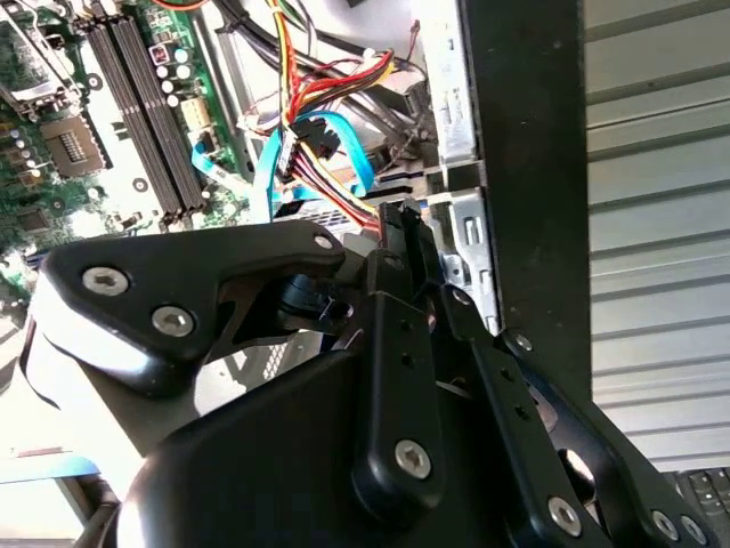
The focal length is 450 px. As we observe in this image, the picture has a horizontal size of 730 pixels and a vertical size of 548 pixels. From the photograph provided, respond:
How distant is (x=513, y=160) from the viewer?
0.508ft

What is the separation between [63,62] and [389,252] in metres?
0.302

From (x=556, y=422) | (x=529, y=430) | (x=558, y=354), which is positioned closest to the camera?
(x=529, y=430)

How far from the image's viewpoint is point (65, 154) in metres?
0.330

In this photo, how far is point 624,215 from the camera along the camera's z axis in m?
0.338

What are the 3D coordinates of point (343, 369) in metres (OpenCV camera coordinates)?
(-0.004, 0.018, 0.084)

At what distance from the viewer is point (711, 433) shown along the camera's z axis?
1.404 ft

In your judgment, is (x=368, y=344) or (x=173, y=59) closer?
(x=368, y=344)

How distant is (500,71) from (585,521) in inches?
4.97

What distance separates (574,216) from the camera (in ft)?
0.532

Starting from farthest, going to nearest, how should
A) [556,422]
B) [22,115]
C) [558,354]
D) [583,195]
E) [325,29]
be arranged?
[22,115] > [325,29] > [558,354] > [583,195] > [556,422]

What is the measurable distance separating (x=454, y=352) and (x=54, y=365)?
0.081 m

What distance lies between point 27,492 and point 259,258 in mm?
596

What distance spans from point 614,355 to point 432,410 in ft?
1.261

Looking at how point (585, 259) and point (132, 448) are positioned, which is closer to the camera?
point (132, 448)

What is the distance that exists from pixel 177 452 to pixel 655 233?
38.1 centimetres

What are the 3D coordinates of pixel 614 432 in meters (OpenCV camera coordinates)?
(0.057, 0.036, 0.101)

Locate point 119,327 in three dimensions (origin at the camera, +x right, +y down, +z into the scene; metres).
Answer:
(-0.036, 0.008, 0.067)

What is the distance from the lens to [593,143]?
1.039 feet

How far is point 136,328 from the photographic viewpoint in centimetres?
6.8

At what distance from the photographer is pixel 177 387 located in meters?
0.071

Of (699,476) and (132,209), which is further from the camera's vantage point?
(699,476)

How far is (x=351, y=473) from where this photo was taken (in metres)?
0.066
